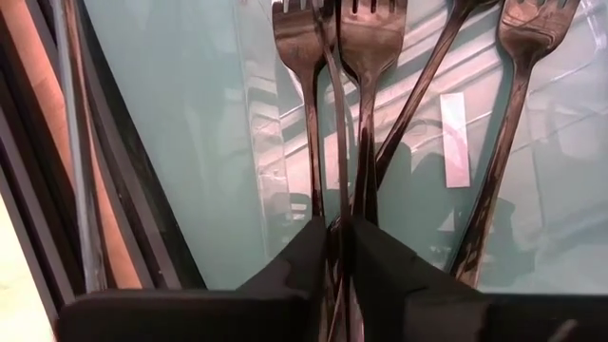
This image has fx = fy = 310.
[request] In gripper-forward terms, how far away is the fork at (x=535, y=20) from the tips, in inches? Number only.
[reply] 1.4
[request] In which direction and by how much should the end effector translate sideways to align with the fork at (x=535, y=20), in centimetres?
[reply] 7.9 right
